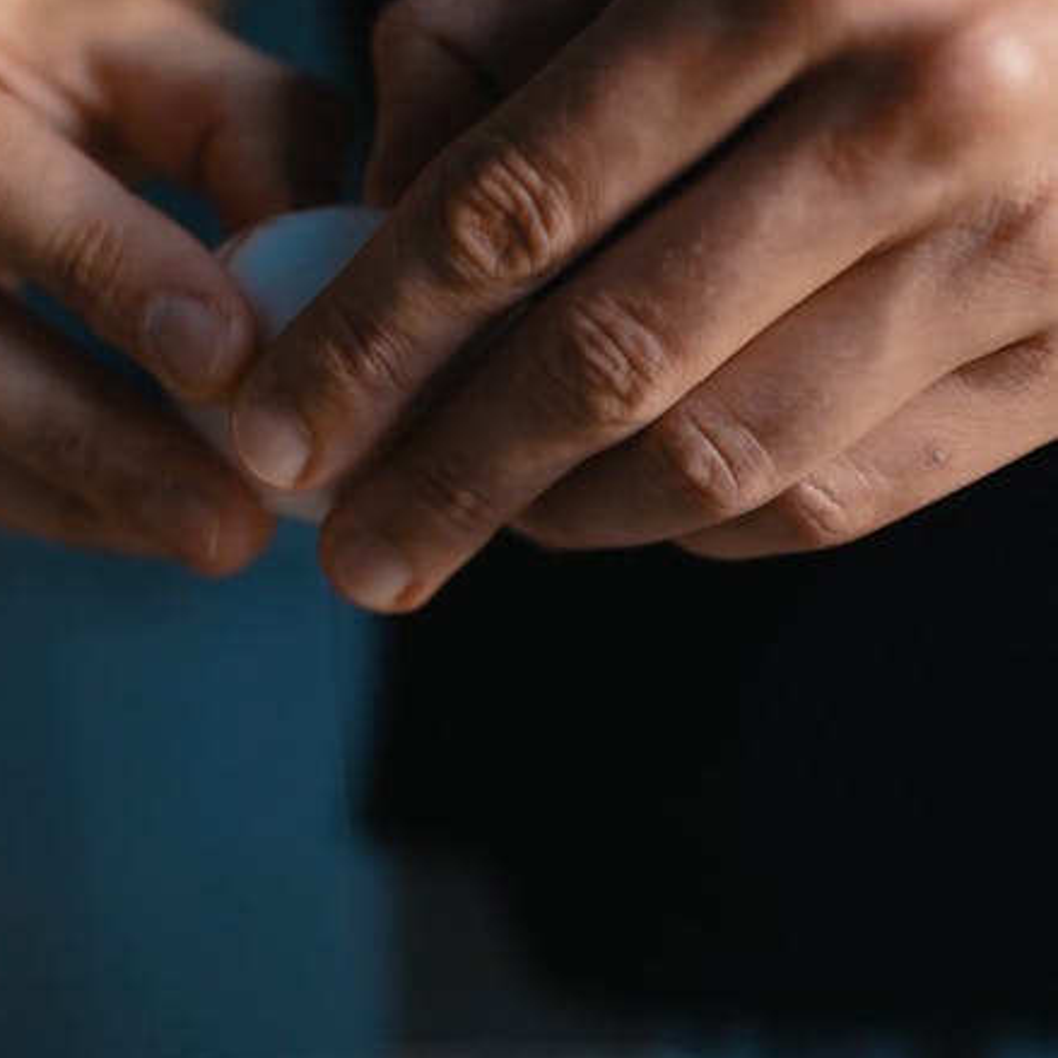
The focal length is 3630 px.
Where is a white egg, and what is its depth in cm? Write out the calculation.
Pixel: (283, 297)
Endpoints: (261, 497), (307, 208)
Size in pixels = √((307 − 261)² + (497 − 208)²) = 293 px
Real size ≈ 4.5 cm
Distance = focal length × real size ÷ size in pixels = 3630 × 4.5 ÷ 293 = 55.8 cm
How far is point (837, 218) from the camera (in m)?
0.48
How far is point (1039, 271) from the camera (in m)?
0.50
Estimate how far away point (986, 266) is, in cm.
50.0
